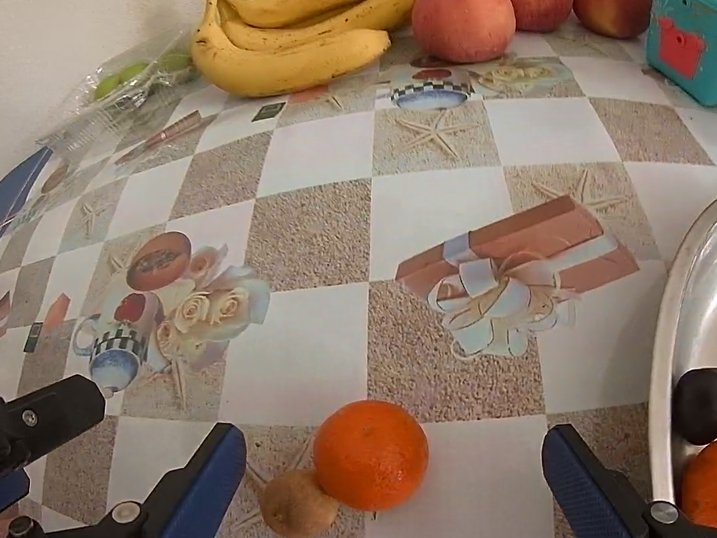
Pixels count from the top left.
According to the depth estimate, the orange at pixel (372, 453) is 0.115 meters from the camera.
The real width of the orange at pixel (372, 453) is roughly 0.035 meters.
